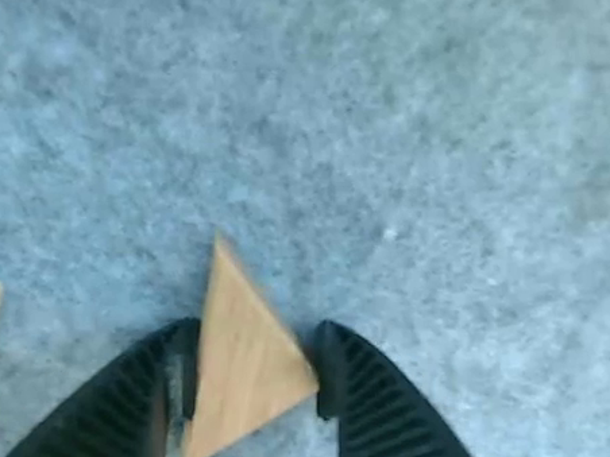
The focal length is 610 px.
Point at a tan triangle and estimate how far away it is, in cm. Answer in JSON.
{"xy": [254, 368], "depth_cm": 11.0}
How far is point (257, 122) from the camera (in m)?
0.108
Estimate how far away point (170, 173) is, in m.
0.109
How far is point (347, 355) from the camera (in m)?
0.108
